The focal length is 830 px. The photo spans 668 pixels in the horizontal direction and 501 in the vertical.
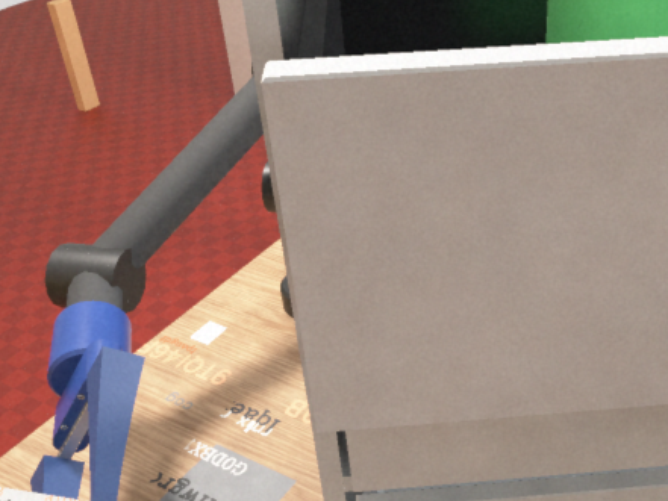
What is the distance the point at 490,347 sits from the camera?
24.3 cm

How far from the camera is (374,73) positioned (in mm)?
197

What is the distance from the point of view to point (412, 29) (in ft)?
1.438

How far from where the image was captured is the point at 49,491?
636mm

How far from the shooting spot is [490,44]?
0.441 metres

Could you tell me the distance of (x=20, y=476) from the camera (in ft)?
2.728

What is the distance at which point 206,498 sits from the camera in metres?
0.779
